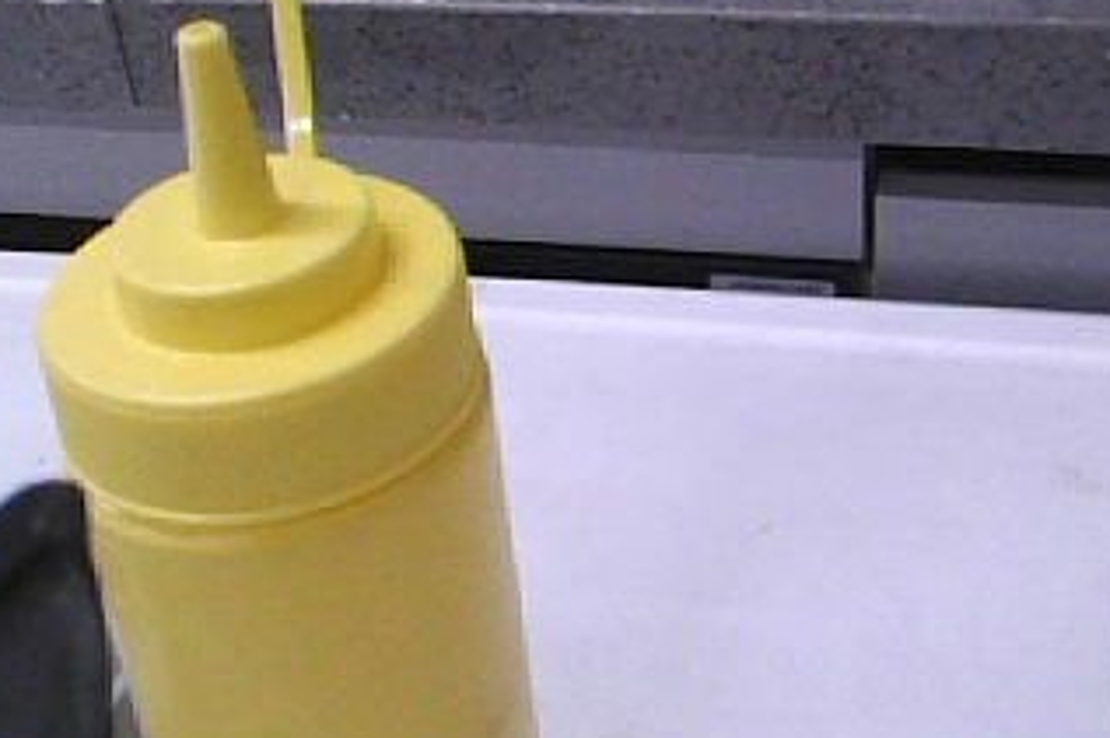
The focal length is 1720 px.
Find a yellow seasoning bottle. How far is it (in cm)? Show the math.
Pixel: (264, 365)
Edge pixels: (69, 448), (480, 363)
Size in pixels = sqrt((480 - 69)**2 + (448 - 363)**2) = 420 px
Actual size ~ 5.8 cm
Depth = focal length * actual size / size in pixels = 1720 * 5.8 / 420 = 23.8 cm
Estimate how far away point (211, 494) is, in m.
0.229
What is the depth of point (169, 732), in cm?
25.9
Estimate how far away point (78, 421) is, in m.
0.232
